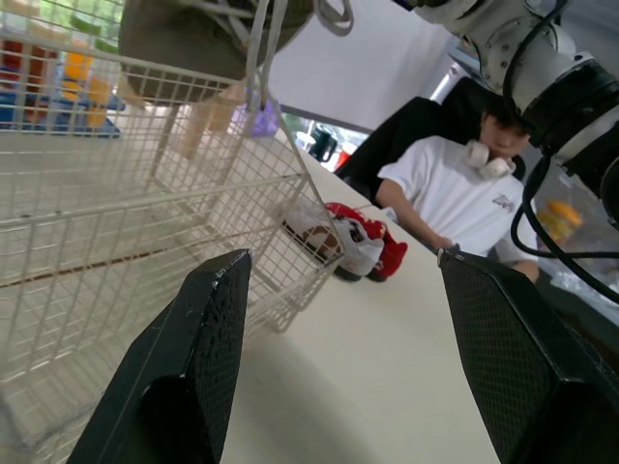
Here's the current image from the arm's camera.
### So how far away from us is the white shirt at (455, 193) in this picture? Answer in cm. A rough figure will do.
119 centimeters

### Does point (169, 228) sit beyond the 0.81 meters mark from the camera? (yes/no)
no

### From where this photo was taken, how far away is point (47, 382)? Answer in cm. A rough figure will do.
21 centimeters

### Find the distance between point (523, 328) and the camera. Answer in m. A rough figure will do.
0.06 meters

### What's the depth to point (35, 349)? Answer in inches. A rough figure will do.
9 inches

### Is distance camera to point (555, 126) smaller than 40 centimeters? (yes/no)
yes

